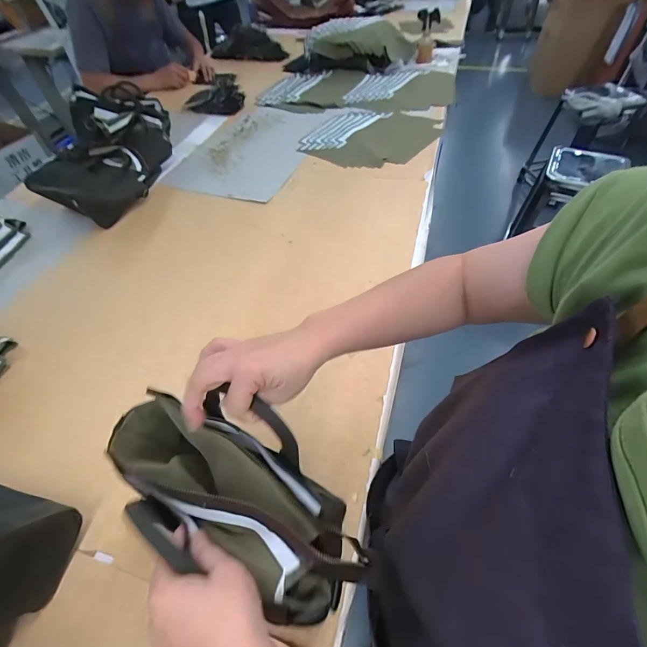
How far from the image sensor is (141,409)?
0.41 meters

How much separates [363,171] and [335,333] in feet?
2.67

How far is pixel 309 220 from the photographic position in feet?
2.85

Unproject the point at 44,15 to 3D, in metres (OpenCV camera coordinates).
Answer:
(-1.471, -1.624, 1.866)

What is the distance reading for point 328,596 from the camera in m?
0.30

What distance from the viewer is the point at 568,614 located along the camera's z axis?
148 mm

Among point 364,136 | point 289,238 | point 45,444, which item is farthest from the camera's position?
point 364,136

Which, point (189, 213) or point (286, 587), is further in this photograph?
point (189, 213)

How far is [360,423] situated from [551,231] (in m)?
0.41

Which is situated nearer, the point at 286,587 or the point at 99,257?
the point at 286,587

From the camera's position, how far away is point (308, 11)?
1.77m

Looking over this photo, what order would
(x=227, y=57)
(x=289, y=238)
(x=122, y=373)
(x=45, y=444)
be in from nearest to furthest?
(x=45, y=444)
(x=122, y=373)
(x=289, y=238)
(x=227, y=57)

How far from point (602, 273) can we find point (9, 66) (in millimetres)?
2887

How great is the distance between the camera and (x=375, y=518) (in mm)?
436

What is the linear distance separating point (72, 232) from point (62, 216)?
6.8 cm

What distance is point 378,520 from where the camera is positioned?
0.43 metres

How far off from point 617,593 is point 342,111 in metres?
1.46

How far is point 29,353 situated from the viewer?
699mm

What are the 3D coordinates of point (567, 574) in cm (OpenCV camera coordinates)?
(10.5, 10.9, 15.3)

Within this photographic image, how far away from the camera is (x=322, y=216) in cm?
88.0

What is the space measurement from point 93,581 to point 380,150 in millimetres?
1372

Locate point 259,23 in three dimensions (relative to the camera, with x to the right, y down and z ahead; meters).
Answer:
(-0.310, -1.458, 1.719)

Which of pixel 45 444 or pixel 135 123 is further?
pixel 135 123
